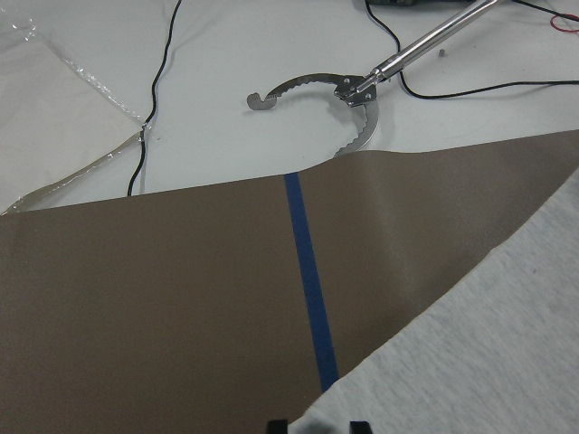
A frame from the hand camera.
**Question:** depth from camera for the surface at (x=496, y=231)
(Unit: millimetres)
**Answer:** 265 millimetres

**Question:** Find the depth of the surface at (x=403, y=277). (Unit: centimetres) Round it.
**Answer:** 25 centimetres

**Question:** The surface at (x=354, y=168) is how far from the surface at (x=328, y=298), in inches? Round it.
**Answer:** 4 inches

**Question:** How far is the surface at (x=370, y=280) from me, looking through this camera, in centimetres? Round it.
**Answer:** 25 centimetres

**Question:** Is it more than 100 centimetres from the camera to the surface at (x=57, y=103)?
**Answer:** no

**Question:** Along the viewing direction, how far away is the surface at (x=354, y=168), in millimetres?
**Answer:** 296 millimetres

